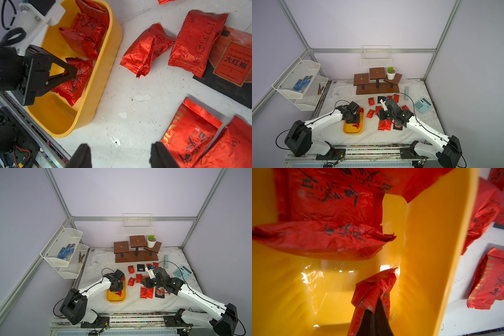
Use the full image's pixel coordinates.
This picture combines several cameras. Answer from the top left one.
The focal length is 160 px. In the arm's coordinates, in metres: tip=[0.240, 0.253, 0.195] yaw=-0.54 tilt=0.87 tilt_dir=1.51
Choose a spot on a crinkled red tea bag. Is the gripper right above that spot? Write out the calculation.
Crinkled red tea bag: pixel (78, 80)
Going straight down, the gripper lands at: (173, 127)
Offset right in the image ≈ -0.169 m
Offset up in the image ≈ 0.075 m
Image right, in the arm's axes = (cos(yaw), sin(yaw)) = (cos(-0.54), sin(-0.54)) = (0.858, -0.514)
Image up, in the arm's axes = (-sin(yaw), cos(yaw)) = (0.514, 0.858)
Move = offset right × image right + offset up × image up = -0.169 × (0.858, -0.514) + 0.075 × (0.514, 0.858) = (-0.106, 0.151) m
New position = tip + move = (0.240, 0.253) + (-0.106, 0.151) = (0.134, 0.404) m
Length of the move = √((-0.106)² + 0.151²) = 0.184 m
Lined up (within 0.02 m)? 0.184 ≥ 0.02, so no
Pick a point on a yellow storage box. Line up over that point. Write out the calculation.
Yellow storage box: pixel (55, 119)
Going straight down, the gripper lands at: (173, 127)
Offset right in the image ≈ -0.232 m
Offset up in the image ≈ 0.004 m
Image right, in the arm's axes = (cos(yaw), sin(yaw)) = (cos(-0.54), sin(-0.54)) = (0.858, -0.514)
Image up, in the arm's axes = (-sin(yaw), cos(yaw)) = (0.514, 0.858)
Move = offset right × image right + offset up × image up = -0.232 × (0.858, -0.514) + 0.004 × (0.514, 0.858) = (-0.197, 0.123) m
New position = tip + move = (0.240, 0.253) + (-0.197, 0.123) = (0.043, 0.376) m
Length of the move = √((-0.197)² + 0.123²) = 0.232 m
Lined up already (within 0.02 m)? 0.232 ≥ 0.02, so no
